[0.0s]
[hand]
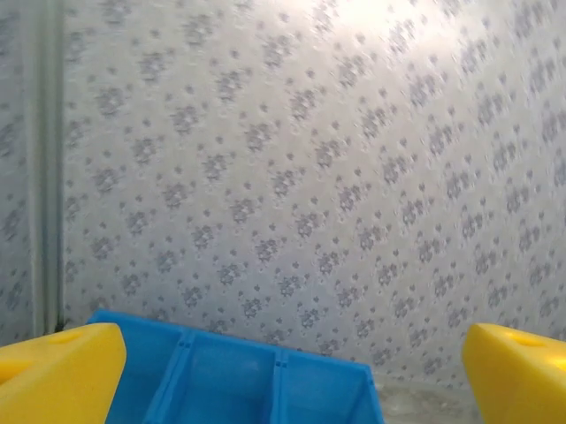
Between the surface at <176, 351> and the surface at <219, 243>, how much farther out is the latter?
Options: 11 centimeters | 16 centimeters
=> 11 centimeters
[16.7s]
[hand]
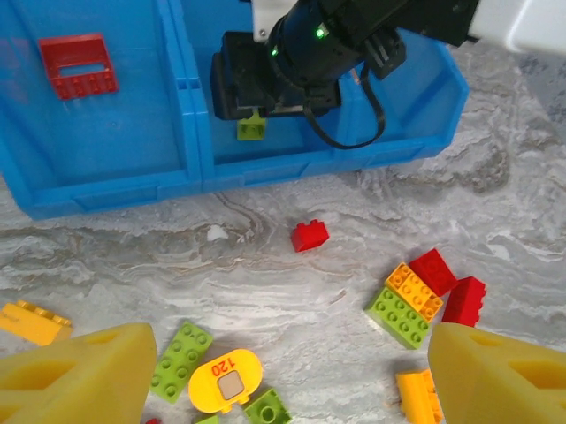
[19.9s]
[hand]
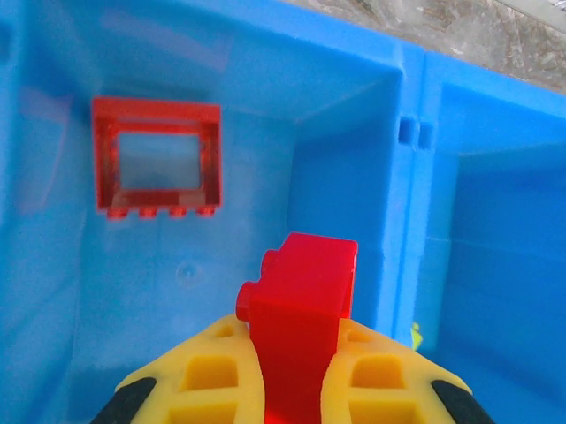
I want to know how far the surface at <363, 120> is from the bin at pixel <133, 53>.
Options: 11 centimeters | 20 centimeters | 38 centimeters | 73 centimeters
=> 11 centimeters
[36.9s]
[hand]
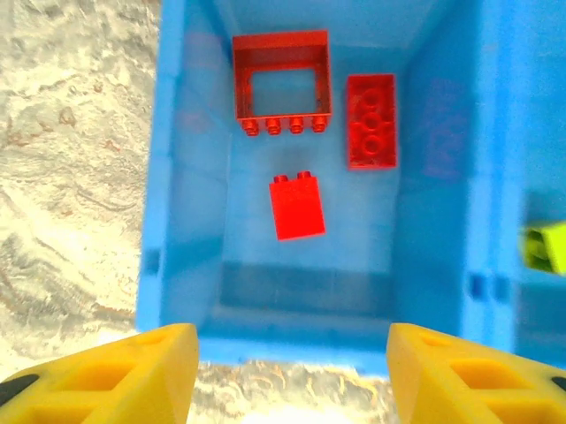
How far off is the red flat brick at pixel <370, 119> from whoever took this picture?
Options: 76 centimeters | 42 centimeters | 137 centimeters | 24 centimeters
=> 24 centimeters
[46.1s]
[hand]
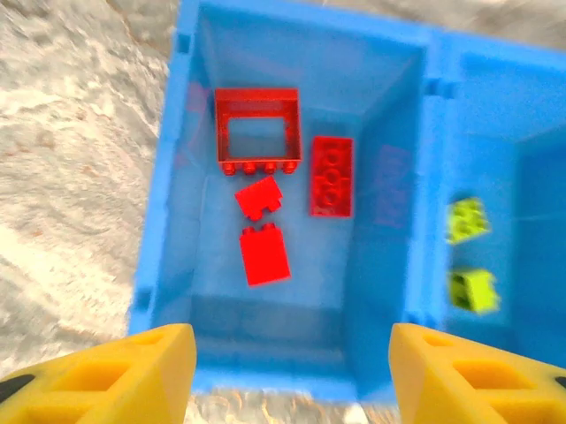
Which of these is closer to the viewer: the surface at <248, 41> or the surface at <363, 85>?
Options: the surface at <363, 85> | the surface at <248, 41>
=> the surface at <248, 41>
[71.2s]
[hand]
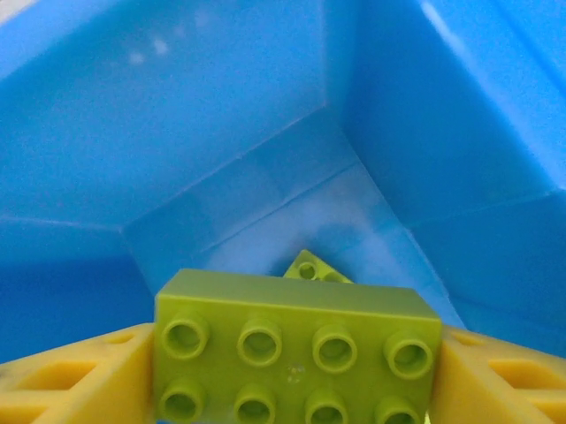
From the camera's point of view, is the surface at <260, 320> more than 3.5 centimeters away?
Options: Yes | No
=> Yes
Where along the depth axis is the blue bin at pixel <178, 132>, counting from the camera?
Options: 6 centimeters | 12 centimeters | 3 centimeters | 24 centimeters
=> 12 centimeters
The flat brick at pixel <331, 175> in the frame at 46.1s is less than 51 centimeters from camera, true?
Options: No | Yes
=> Yes
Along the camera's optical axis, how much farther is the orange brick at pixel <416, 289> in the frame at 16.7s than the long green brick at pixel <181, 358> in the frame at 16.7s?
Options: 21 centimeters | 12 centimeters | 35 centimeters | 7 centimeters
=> 7 centimeters
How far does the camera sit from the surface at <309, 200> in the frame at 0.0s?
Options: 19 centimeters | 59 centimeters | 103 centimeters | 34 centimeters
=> 59 centimeters
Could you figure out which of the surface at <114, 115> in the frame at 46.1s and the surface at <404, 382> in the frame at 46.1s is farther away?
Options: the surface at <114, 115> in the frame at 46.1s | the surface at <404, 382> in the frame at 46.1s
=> the surface at <114, 115> in the frame at 46.1s
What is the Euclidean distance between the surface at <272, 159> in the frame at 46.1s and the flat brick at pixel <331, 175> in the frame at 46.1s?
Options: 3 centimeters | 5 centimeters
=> 5 centimeters
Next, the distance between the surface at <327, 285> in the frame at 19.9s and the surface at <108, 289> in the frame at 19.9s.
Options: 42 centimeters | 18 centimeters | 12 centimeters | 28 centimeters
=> 18 centimeters
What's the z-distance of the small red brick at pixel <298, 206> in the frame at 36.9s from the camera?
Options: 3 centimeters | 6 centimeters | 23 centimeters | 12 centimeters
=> 23 centimeters
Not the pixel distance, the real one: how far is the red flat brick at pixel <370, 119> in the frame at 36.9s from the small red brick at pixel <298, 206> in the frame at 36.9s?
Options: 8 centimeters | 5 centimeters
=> 8 centimeters
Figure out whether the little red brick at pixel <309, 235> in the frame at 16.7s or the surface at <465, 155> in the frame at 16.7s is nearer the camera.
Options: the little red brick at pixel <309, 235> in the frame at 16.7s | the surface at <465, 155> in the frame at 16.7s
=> the little red brick at pixel <309, 235> in the frame at 16.7s
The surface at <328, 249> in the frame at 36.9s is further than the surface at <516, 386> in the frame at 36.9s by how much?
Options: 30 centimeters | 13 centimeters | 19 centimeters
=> 19 centimeters
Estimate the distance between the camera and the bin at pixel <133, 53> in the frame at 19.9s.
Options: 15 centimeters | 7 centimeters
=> 15 centimeters
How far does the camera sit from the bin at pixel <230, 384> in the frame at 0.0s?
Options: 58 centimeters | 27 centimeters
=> 58 centimeters
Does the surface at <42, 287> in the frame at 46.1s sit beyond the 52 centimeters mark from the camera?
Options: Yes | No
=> No
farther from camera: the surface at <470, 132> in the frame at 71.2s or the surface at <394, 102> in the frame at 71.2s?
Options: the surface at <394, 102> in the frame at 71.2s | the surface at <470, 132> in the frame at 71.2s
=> the surface at <394, 102> in the frame at 71.2s
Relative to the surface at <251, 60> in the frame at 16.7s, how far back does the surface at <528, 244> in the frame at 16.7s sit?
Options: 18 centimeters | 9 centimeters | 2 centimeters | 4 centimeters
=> 18 centimeters
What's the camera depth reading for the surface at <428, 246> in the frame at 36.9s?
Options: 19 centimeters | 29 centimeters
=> 19 centimeters
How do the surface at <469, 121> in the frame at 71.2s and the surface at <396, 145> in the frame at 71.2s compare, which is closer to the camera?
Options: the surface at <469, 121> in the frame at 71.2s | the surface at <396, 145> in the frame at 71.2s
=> the surface at <469, 121> in the frame at 71.2s
